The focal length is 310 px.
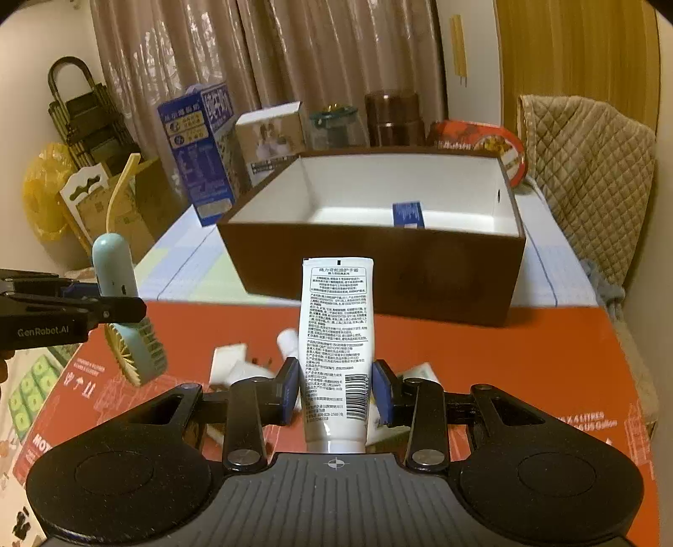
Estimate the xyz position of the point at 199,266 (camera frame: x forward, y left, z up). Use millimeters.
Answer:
(517, 239, 45)

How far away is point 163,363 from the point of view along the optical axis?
19.6cm

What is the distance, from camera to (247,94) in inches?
51.39

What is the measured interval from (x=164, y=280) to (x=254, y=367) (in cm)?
34.7

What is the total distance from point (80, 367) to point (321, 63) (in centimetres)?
151.4

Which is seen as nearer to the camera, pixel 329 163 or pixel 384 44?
pixel 329 163

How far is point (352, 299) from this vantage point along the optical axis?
0.522 ft

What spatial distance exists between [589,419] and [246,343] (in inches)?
15.44

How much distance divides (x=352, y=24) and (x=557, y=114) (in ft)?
3.522

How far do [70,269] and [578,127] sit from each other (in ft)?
7.090

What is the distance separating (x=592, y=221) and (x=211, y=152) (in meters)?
0.874

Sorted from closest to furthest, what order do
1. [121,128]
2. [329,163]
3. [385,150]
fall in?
1. [385,150]
2. [329,163]
3. [121,128]

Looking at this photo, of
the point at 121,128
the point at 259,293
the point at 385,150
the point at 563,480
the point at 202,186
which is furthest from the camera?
the point at 121,128

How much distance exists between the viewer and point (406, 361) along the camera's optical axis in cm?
31.6

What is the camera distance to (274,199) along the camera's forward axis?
0.473 m

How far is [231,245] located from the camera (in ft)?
1.224

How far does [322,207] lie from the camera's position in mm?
583

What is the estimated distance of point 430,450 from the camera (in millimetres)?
60

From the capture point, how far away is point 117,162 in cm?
146.9

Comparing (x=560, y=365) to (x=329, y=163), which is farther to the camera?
(x=329, y=163)

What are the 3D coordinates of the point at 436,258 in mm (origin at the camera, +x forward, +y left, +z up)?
(286, -95, 32)

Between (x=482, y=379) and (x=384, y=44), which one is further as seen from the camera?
(x=384, y=44)

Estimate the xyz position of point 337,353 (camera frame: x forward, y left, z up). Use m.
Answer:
(0.145, -0.001, -0.029)
